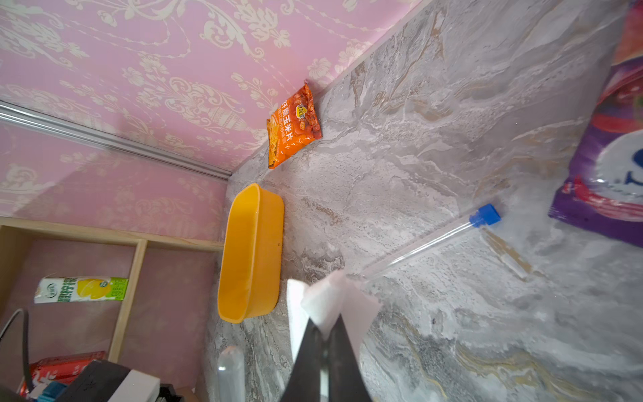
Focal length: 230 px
### Can you tell how far the point at (70, 282) is from the camera? Tell me briefly.
It's about 475 mm away.

### Determine whether the point at (534, 51) is positioned at a distance of less than 300 mm from the camera. Reply YES or NO.
YES

### Which is nearer in depth, the point at (388, 44) or the point at (267, 364)? Tell me briefly.
The point at (388, 44), it seems.

### I need to know: is the point at (469, 304) nearer the camera than the point at (468, 27) is? Reply YES or NO.
YES

### Let me know the depth of the point at (125, 122). Tell me briefly.
About 619 mm.

